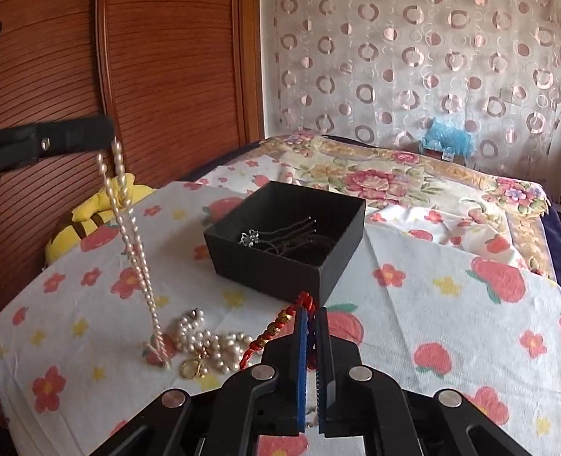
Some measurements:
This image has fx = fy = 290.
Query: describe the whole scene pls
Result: A table with a white cloth printed with red and yellow flowers and strawberries holds an open dark box with some jewelry inside, and more beads lie in front of it. A black gripper is at the bottom by a red beaded strand, and a black part on the left has a pale bead strand hanging from it. Behind are brown wooden panels, a floral-covered surface and a sheer curtain with a circle pattern.
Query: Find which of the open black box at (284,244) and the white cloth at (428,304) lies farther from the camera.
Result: The open black box
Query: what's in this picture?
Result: A robot gripper works over a floral tablecloth with an open dark box and several bead necklaces, and another black arm part holds up a string of pearl-like beads.
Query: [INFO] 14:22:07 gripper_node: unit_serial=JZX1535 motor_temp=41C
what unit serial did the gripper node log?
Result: The logged unit serial is JZX1535.
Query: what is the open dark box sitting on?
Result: The open dark box is on the table covered with a floral cloth.
